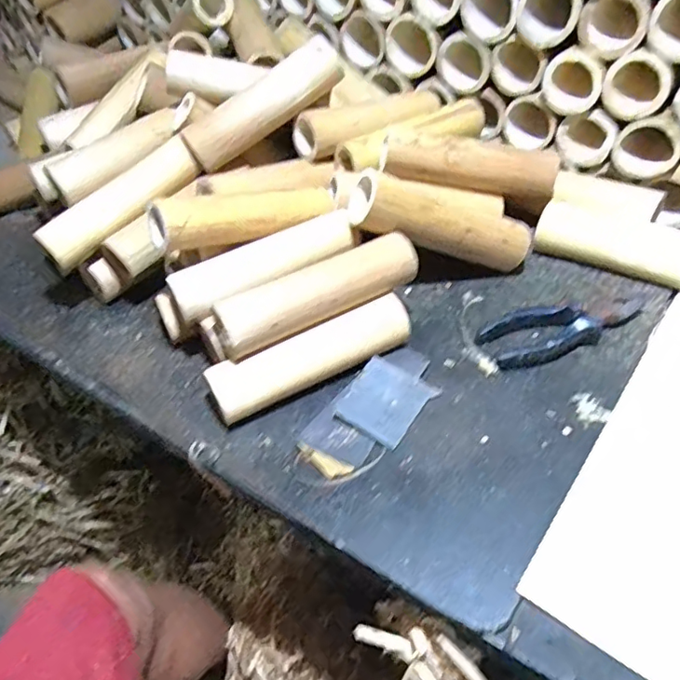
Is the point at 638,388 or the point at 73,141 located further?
the point at 73,141

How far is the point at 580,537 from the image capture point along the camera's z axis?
1.253ft

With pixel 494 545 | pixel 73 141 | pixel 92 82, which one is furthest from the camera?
pixel 92 82

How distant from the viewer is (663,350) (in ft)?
1.643

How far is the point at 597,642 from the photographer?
34.1 centimetres

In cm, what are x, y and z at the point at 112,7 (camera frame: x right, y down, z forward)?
(-39.3, -57.4, 96.2)

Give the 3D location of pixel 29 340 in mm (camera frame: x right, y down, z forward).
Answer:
(-323, 0, 578)

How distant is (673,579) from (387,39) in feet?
2.046

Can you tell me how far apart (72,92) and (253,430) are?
1.917 feet

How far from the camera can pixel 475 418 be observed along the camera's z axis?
46.0 centimetres

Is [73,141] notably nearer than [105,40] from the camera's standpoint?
Yes

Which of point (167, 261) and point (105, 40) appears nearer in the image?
point (167, 261)

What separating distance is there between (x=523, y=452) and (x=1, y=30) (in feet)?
3.684

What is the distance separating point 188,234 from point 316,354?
15.0 cm

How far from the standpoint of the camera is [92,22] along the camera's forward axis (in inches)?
37.43

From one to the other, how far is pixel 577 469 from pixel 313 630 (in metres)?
0.421

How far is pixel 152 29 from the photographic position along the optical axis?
0.918 meters

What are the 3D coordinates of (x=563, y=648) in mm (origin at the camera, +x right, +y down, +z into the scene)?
(136, 188, 339)

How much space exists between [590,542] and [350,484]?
17.1 cm

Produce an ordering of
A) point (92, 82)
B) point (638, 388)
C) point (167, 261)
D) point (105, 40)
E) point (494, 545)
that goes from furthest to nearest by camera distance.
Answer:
point (105, 40) > point (92, 82) > point (167, 261) > point (638, 388) > point (494, 545)

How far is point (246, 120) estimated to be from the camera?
22.91 inches

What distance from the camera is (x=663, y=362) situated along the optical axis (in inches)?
19.31

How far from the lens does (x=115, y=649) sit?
44.3 centimetres
